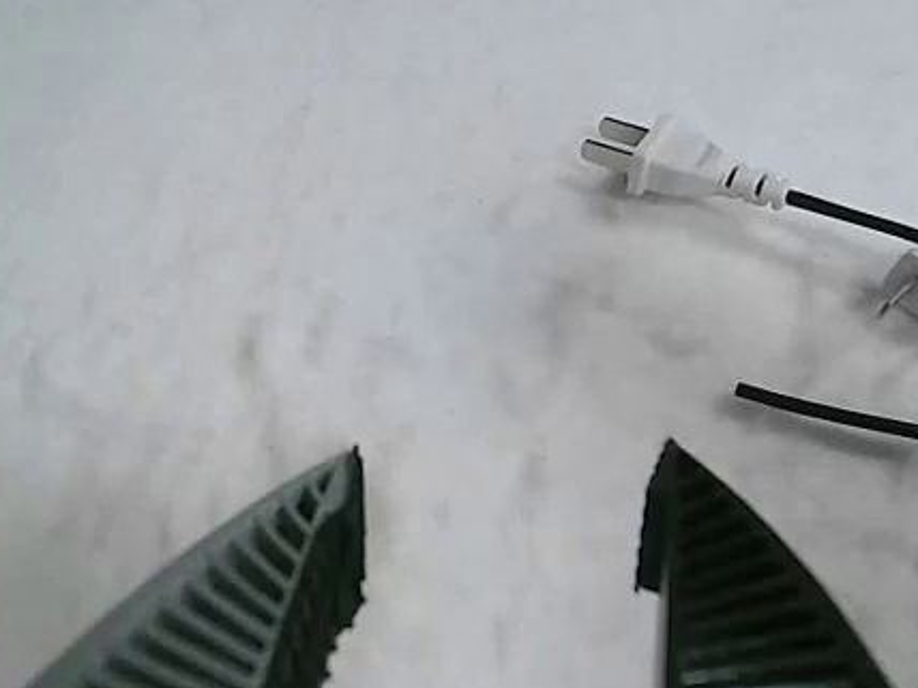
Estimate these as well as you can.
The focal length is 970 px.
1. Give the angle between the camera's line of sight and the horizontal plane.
59°
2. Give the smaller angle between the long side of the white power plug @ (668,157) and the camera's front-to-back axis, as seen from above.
64°
